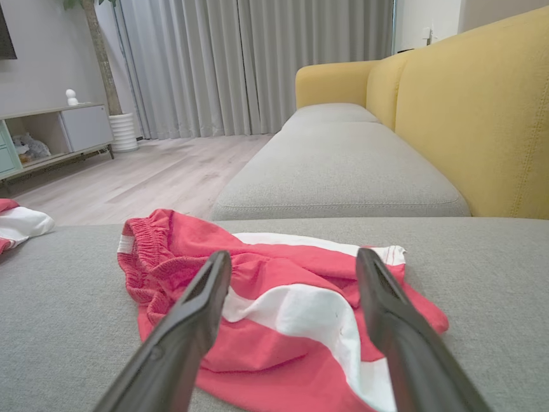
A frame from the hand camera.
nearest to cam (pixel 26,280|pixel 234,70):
pixel 26,280
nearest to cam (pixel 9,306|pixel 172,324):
pixel 172,324
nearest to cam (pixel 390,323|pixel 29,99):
pixel 390,323
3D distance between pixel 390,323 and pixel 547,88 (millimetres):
608
